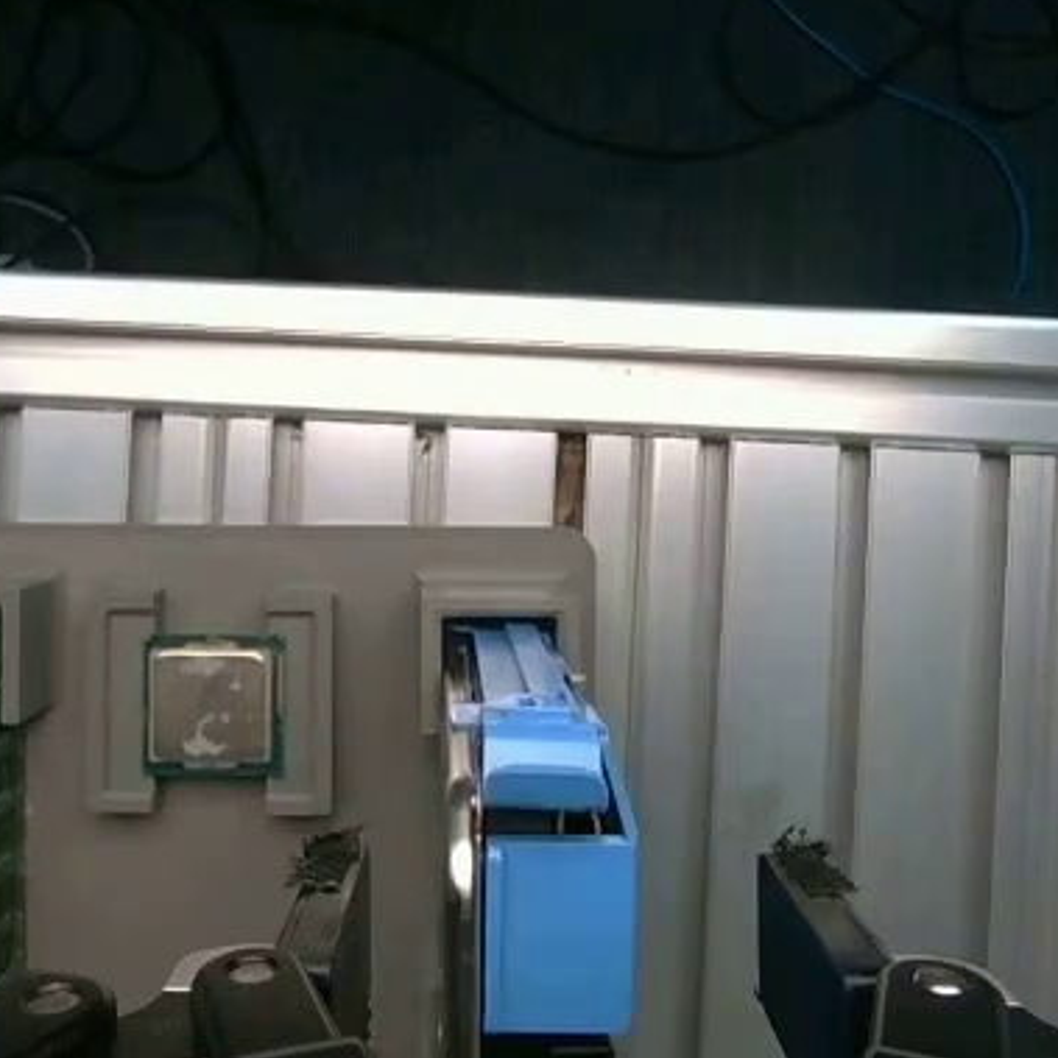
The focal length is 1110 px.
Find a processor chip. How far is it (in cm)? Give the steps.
Position in the image: (213, 685)
Endpoints: (212, 637), (212, 771)
Span in the image = 771 - 637 = 134 px
Real span ~ 3.5 cm
Distance from the camera = focal length * real span / span in the image = 1110 * 3.5 / 134 = 29.0 cm
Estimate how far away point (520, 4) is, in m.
1.136
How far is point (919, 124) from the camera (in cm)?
113.7
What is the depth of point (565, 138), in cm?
113.7
